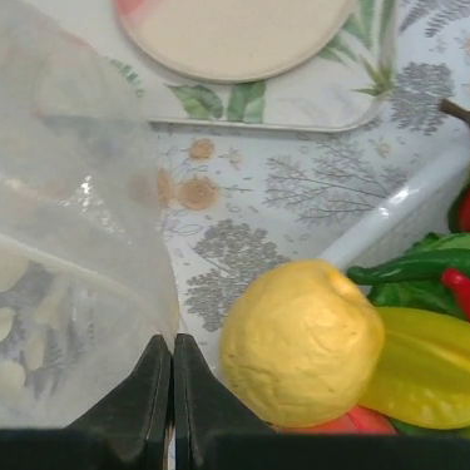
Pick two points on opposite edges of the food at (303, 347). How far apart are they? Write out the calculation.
Real span ≈ 6.7 cm
Opposite edges: (243, 294), (359, 397)
Apparent span = √((359 - 243)² + (397 - 294)²) = 155 px
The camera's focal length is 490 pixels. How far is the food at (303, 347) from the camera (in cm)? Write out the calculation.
Distance = focal length · real span / apparent span = 490 · 6.7 / 155 = 21.2 cm
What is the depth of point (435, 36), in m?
0.397
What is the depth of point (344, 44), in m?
0.402
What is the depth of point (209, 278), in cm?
39.3
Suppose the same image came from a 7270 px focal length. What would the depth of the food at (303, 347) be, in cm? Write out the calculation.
Distance = focal length · real span / apparent span = 7270 · 6.7 / 155 = 314.3 cm
